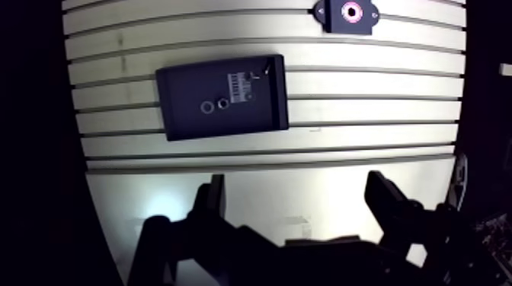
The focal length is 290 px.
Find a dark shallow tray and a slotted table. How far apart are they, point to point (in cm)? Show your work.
Dark shallow tray: at (184, 118), depth ≈ 50.6 cm
Slotted table: at (366, 122), depth ≈ 51.6 cm
Offset in the image plane ≈ 33.6 cm
Depth offset = 51.6 - 50.6 = 1.0 cm
Distance = sqrt(offset in the image plane^2 + depth offset^2) = sqrt(33.6^2 + 1.0^2) = 33.6 cm
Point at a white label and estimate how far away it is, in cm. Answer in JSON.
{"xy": [240, 82], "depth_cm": 48.3}
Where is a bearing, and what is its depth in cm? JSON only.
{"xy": [208, 107], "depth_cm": 49.8}
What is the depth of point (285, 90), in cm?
46.6
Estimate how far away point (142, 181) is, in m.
0.544
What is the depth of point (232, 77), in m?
0.480
